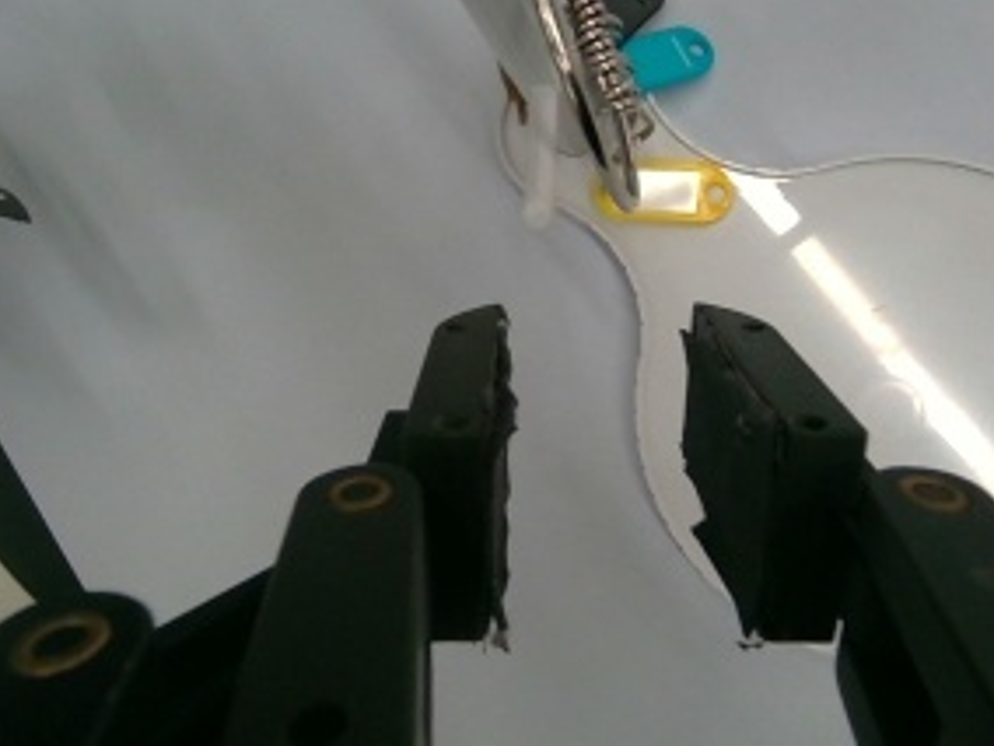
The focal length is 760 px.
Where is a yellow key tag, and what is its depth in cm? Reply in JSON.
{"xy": [687, 190], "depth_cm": 27.4}
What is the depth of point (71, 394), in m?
0.33
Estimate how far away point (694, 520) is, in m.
0.27
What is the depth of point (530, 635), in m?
0.29
